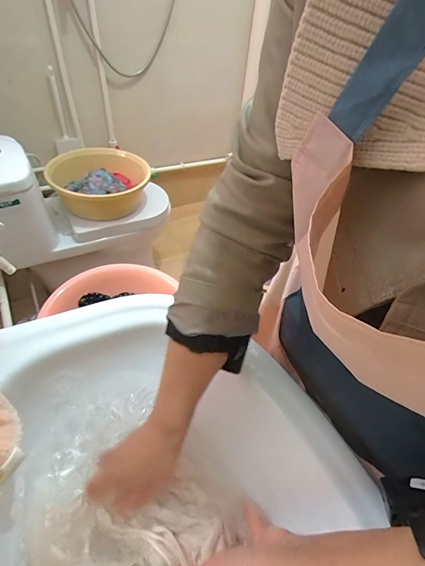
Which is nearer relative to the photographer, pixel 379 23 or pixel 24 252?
pixel 379 23

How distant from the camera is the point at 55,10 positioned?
3.828 feet

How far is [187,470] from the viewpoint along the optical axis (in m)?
0.379

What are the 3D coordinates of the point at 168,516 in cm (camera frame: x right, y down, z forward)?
(-4.7, 24.9, 34.3)

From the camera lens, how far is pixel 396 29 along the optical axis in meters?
0.135

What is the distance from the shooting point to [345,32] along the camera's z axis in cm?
15.7

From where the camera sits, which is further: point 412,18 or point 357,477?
point 357,477

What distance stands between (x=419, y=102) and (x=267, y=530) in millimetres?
358

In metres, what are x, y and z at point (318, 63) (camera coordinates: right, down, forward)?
(0.056, -0.116, 0.170)

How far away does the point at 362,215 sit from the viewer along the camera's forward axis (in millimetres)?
188

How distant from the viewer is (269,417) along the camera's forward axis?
0.419 m

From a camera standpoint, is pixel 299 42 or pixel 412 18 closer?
pixel 412 18

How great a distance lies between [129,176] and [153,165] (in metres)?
0.478

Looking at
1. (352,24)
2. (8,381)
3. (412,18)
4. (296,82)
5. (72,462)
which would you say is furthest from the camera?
(72,462)

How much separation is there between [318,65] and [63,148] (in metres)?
1.533

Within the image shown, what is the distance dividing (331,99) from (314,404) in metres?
0.361

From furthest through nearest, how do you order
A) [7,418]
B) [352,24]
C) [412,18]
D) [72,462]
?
[72,462]
[7,418]
[352,24]
[412,18]

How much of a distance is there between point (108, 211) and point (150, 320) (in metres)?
0.829

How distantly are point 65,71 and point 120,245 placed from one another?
2.387 ft

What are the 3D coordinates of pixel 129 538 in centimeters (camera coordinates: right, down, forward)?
(-8.5, 26.1, 33.0)

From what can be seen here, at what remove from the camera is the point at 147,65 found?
58.26 inches

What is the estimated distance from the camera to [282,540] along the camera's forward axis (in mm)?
269

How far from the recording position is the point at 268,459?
386 millimetres
